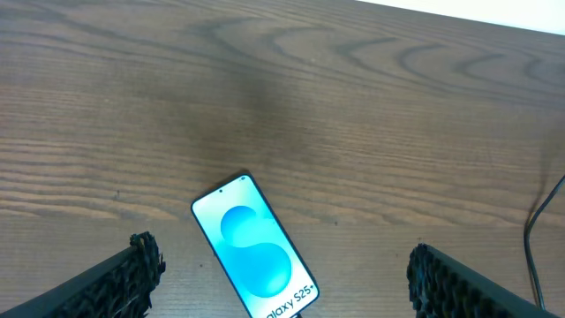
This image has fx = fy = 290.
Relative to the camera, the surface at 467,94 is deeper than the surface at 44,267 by 17 centimetres.
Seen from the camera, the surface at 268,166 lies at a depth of 35 centimetres.
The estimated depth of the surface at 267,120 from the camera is 37 centimetres.
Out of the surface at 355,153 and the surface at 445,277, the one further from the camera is the surface at 355,153.
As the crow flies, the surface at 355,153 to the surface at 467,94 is 23 centimetres.
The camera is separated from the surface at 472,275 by 7 centimetres.
